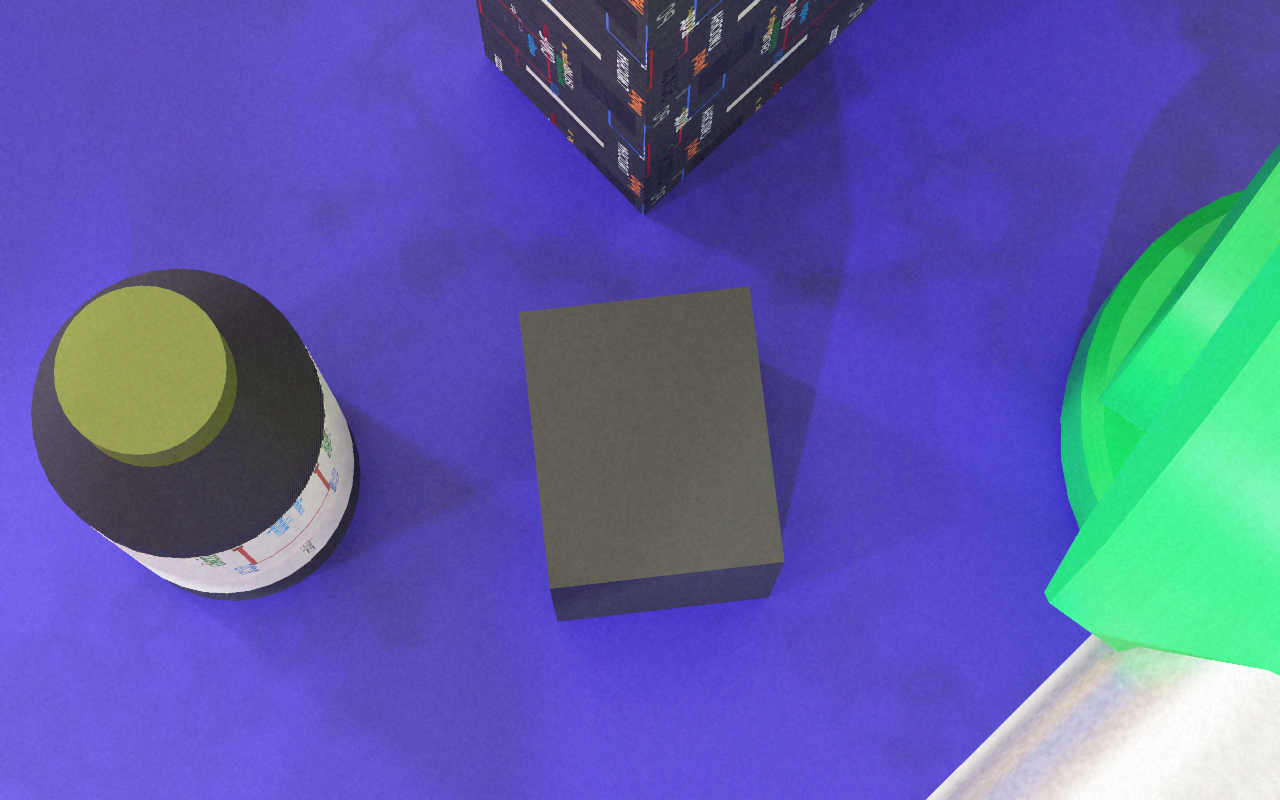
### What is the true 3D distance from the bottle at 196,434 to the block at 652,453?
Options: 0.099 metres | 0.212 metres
0.099 metres

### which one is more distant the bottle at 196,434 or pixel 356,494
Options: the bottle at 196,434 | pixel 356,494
pixel 356,494

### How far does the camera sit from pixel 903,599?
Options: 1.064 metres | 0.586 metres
0.586 metres

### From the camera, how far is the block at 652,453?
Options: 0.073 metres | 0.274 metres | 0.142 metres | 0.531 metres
0.531 metres

